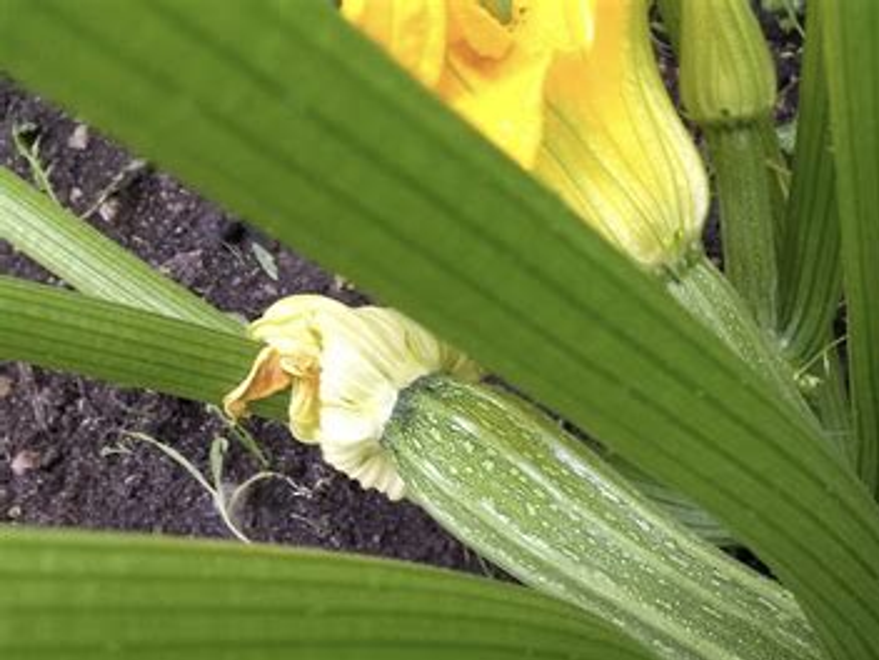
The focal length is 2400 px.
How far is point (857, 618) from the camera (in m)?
0.569
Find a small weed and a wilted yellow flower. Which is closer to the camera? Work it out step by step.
Small weed: at (216, 478), depth ~ 83.0 cm
Wilted yellow flower: at (343, 378), depth ~ 65.6 cm
Depths: 65.6 < 83.0
Answer: wilted yellow flower
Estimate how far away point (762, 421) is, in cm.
49.9
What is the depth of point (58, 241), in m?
0.718
